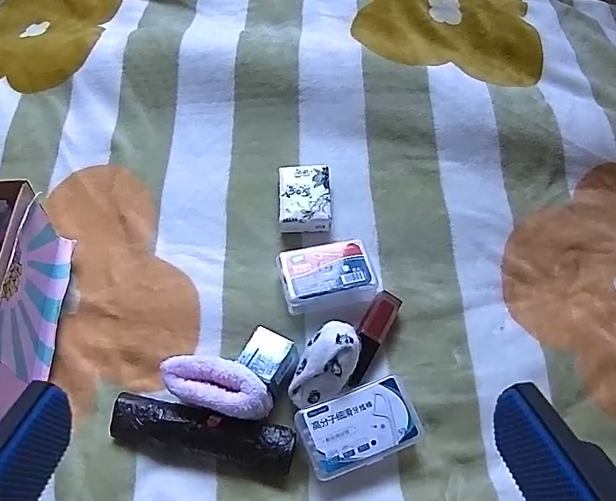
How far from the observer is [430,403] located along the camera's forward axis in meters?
0.391

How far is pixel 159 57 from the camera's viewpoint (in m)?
0.539

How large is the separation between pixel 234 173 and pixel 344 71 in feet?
0.538

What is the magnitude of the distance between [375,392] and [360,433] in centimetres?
3.4

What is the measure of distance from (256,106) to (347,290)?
9.26 inches

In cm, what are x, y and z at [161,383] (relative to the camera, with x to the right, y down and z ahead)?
(-12.2, 11.2, 39.9)

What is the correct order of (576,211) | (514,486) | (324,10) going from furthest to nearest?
(324,10), (576,211), (514,486)

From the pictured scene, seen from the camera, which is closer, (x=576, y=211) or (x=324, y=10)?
(x=576, y=211)

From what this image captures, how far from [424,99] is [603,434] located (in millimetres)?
373

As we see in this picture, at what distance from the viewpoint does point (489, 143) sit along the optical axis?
0.491 m

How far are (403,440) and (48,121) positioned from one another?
1.641 feet

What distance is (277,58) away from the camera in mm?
529

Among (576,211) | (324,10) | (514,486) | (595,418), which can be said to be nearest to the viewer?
(514,486)

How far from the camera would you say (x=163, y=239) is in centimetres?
46.7

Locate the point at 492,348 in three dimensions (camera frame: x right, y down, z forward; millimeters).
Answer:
(162, 85, 415)

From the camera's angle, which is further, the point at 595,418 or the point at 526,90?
the point at 526,90

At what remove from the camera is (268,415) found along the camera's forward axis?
372mm

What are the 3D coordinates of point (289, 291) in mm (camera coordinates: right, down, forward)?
(-15, 34, 412)

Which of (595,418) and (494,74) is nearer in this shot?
(595,418)

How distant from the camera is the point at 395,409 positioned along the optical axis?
36.3cm

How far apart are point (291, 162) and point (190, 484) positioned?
0.320 meters

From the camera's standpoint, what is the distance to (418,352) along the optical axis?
1.366 feet

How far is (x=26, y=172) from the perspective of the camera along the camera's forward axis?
0.493 m
